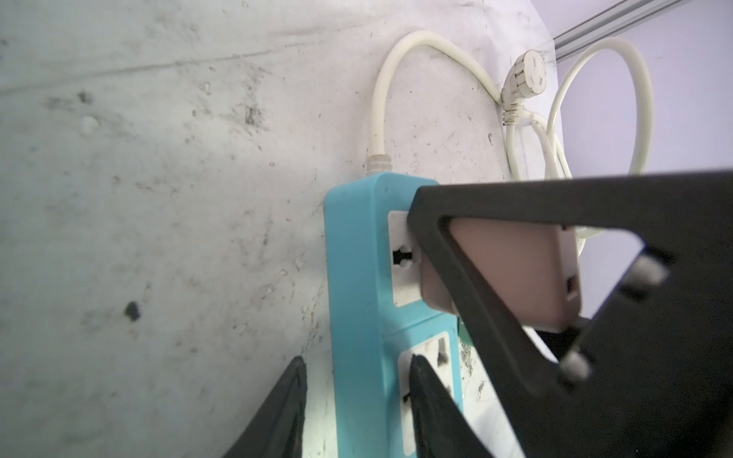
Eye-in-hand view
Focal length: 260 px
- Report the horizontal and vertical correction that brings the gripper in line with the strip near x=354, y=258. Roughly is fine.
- 1 mm to the left, 33 mm up.
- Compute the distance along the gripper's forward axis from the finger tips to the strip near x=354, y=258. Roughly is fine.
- 21 mm.
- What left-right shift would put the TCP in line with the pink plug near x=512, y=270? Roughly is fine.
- 45 mm to the right.
